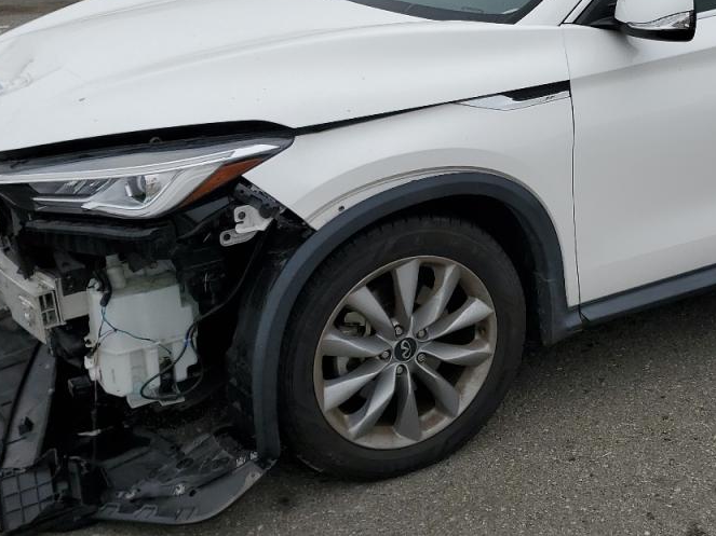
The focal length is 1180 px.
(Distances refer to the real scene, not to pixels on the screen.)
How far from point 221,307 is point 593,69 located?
1232 mm

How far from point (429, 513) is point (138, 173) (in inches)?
47.6

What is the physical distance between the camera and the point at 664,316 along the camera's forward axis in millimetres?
4362

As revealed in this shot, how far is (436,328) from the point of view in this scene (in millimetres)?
3281

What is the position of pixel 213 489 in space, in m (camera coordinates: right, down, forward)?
(-0.36, 0.56, 3.10)

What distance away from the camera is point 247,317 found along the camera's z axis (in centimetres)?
303

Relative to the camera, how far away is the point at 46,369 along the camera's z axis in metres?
3.45

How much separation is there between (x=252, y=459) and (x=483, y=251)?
83 cm

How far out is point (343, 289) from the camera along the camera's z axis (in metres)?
3.07

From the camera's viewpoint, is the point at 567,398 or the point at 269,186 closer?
the point at 269,186

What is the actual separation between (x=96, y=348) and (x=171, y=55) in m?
0.81

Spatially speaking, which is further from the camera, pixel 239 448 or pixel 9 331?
pixel 9 331

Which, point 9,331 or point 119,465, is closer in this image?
point 119,465

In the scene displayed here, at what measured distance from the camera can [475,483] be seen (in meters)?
3.37

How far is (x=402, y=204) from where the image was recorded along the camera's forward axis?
3056 millimetres

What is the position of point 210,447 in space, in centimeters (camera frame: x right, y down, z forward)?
(-39, 47, 322)

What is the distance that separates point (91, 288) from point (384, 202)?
77 centimetres

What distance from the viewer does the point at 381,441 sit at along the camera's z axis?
3324 millimetres

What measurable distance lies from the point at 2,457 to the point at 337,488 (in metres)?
0.89

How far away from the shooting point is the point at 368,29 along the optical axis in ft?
10.8

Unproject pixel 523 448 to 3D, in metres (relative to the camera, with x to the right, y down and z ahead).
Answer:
(0.50, 0.54, 3.54)
